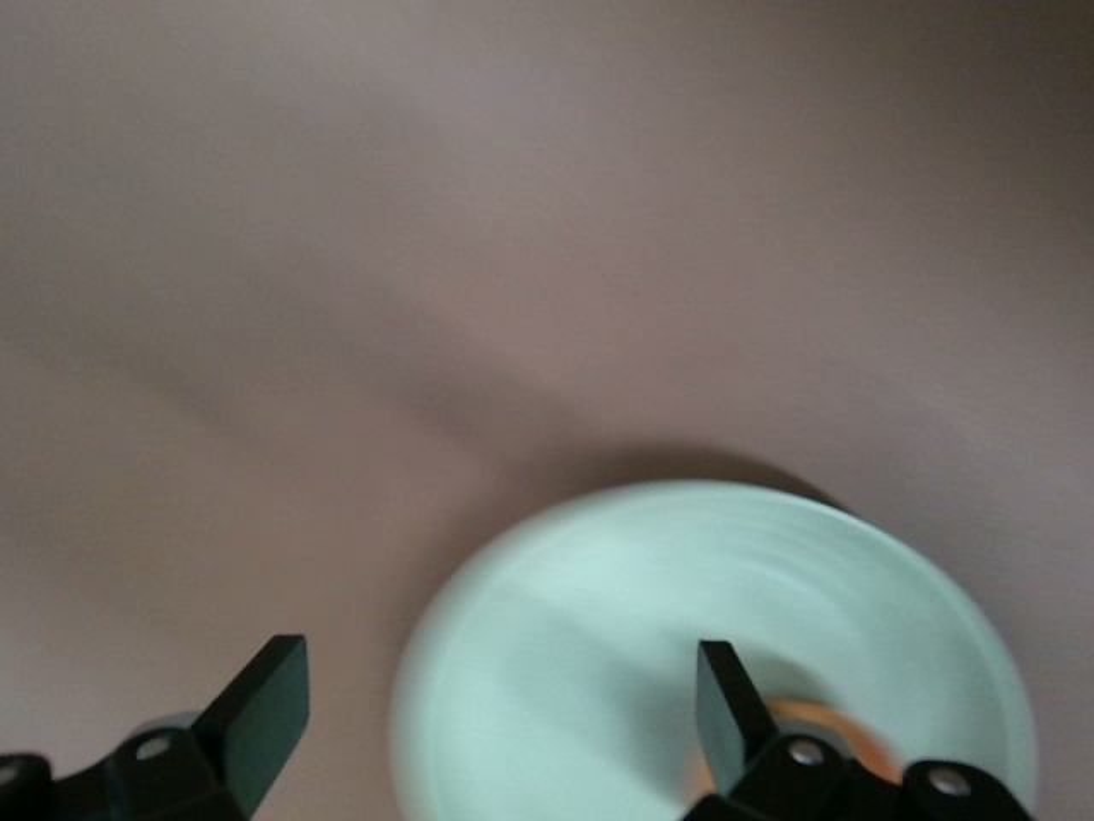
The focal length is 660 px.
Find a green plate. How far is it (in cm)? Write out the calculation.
Location: (650, 616)
Edges: (402, 657), (1002, 643)
Span in the image = sqrt((1002 - 402)**2 + (657 - 643)**2) = 600 px
True span ~ 23.2 cm
Distance from the camera = focal length * true span / span in the image = 660 * 23.2 / 600 = 25.5 cm
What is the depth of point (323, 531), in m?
0.276
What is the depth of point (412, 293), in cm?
25.1
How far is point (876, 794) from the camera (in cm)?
10.1
